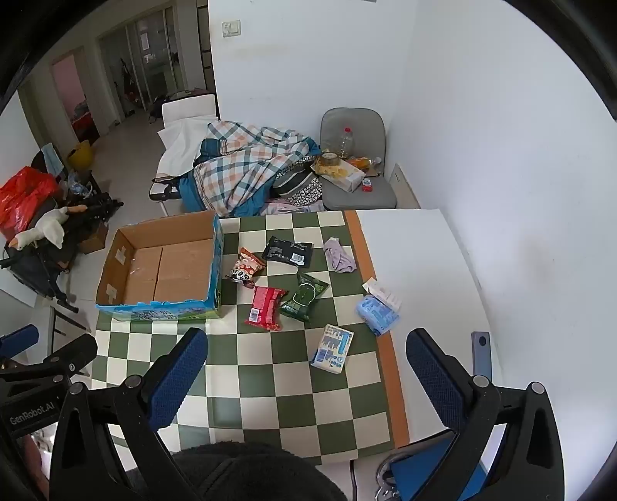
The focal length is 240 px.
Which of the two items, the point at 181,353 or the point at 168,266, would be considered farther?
the point at 168,266

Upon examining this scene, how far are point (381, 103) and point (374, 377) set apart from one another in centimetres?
132.5

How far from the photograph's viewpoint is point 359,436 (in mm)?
408

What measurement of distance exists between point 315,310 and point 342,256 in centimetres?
15.6

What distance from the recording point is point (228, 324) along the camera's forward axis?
0.534 metres

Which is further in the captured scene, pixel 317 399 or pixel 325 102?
pixel 325 102

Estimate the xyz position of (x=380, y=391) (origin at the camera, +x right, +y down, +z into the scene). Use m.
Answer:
(0.169, 0.295, 0.465)

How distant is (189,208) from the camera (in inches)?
48.80

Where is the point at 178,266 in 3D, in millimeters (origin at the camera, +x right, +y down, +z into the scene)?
(-358, 13, 598)

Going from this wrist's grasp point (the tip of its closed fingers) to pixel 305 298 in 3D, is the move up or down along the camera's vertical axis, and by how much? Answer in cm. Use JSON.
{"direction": "down", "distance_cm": 4.6}

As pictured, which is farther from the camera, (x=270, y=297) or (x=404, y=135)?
(x=404, y=135)

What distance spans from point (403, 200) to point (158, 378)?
127.4cm

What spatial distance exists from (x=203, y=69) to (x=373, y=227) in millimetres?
3921

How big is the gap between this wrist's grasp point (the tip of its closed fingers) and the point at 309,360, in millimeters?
415

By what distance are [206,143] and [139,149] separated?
7.110ft

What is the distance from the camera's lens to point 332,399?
456 mm

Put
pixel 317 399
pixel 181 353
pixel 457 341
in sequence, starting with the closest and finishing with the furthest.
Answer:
pixel 181 353 < pixel 317 399 < pixel 457 341

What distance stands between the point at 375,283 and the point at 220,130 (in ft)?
3.731

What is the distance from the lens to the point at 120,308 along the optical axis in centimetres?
42.5

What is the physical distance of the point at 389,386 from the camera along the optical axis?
0.471 meters

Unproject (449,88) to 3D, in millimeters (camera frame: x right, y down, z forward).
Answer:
(545, -662, 598)

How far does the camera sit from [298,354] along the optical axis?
507mm

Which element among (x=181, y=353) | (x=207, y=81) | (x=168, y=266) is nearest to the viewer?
(x=181, y=353)

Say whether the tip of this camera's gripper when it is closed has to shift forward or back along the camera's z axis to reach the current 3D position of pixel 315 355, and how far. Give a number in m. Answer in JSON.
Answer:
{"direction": "forward", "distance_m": 0.344}

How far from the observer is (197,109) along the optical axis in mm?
1148

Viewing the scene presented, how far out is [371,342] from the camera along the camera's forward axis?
0.528m

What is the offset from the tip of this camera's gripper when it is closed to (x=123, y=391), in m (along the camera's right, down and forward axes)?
(-0.067, 0.010, -0.072)
